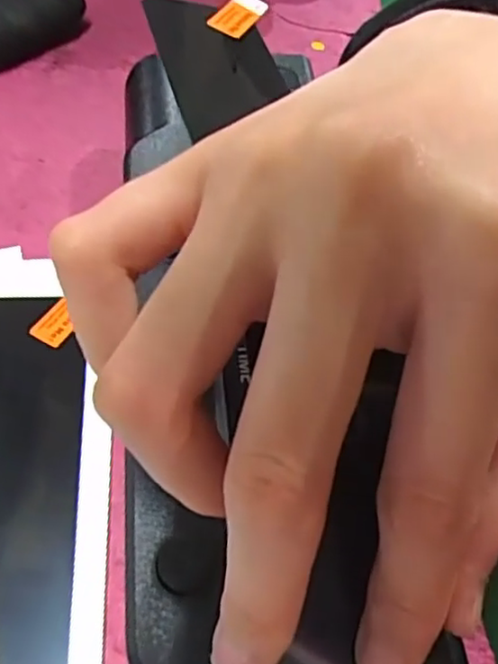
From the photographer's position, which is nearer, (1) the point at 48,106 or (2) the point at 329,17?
(1) the point at 48,106

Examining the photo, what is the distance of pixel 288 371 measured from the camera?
9.1cm

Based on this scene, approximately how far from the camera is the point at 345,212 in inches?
3.53

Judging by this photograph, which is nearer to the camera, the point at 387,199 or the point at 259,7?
the point at 387,199

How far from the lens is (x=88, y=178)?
24.6cm

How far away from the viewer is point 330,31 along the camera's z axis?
1.042ft

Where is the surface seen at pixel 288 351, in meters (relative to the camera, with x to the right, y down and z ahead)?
(0.006, 0.003, 0.092)

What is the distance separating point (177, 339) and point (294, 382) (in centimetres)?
1.9

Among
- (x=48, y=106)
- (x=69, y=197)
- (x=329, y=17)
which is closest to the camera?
(x=69, y=197)

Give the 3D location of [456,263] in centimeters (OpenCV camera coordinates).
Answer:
(2.8, -0.9, 8.9)

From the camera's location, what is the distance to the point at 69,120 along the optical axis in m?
0.26

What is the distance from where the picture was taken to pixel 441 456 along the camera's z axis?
0.316 ft

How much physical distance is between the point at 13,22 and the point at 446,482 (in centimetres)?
25.9

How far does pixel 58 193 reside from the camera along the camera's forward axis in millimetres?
239

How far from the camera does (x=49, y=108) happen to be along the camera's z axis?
265 mm

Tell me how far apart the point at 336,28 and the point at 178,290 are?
0.885ft

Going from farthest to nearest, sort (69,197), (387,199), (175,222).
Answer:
1. (69,197)
2. (175,222)
3. (387,199)

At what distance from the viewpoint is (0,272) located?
0.695 ft

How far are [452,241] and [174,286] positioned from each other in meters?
0.04

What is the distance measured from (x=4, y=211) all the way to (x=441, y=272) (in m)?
0.18

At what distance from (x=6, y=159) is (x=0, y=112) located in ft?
0.09

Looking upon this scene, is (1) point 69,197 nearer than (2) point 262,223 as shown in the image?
No

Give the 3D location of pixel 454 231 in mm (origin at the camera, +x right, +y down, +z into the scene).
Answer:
(28, -13, 88)
